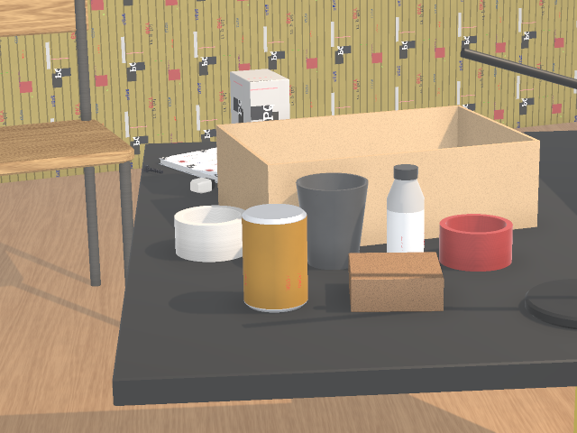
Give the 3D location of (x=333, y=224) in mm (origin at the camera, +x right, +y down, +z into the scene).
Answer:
(55, 9, 1688)

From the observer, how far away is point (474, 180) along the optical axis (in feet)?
6.01

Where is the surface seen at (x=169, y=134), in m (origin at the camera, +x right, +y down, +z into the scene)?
(-0.435, -0.299, 5.062)

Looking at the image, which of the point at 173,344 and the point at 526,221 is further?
the point at 526,221

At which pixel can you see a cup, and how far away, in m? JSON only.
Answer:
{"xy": [333, 216], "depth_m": 1.684}

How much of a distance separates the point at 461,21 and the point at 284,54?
747 millimetres

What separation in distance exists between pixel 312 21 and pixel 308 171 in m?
3.47

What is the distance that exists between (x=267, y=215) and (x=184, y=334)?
0.17 meters

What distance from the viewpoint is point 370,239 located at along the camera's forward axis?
1808 mm

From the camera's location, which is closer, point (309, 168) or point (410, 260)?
point (410, 260)

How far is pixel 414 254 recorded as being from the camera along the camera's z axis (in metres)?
1.64

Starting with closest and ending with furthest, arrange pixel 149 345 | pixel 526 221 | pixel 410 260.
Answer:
pixel 149 345 → pixel 410 260 → pixel 526 221

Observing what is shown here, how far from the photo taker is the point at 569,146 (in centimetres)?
233.6

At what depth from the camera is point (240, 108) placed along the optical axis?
2.03 meters

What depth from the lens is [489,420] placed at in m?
2.88

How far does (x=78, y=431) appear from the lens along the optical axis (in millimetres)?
2861

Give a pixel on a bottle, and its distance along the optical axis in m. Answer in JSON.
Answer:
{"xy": [405, 211], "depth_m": 1.675}

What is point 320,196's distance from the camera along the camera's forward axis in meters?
1.68

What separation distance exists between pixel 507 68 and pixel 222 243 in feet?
1.55
